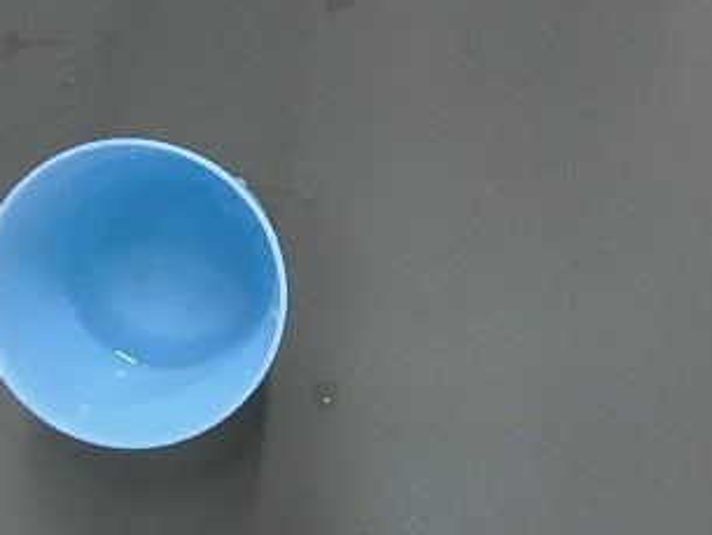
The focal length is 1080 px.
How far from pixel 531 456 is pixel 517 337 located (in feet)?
0.127

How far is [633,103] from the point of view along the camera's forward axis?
0.334 m

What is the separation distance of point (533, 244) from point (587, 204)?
2.1 cm

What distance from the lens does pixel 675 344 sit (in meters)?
0.346

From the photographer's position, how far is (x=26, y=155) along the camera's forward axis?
1.111 ft

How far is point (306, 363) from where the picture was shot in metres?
0.348

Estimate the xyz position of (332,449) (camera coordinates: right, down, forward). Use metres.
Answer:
(-0.008, 0.058, 0.352)

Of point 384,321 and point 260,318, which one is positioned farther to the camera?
point 384,321

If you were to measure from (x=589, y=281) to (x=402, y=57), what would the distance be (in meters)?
0.092

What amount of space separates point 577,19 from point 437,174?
0.211 feet

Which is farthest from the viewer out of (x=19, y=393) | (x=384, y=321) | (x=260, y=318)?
(x=384, y=321)

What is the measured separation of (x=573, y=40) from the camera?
33.2 cm

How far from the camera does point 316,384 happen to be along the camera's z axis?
0.349 m

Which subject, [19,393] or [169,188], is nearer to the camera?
[19,393]

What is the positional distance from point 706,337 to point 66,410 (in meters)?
0.197

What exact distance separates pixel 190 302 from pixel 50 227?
57 millimetres

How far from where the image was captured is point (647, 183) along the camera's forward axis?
338 mm

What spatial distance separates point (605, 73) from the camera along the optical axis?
33.3 cm

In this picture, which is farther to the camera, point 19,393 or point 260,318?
point 260,318

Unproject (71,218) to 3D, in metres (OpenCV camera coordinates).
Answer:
(-0.082, -0.014, 0.308)

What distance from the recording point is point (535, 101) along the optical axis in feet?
1.097

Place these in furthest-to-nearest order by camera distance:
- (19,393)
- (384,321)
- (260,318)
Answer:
1. (384,321)
2. (260,318)
3. (19,393)

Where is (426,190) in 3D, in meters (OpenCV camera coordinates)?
(0.022, -0.024, 0.339)
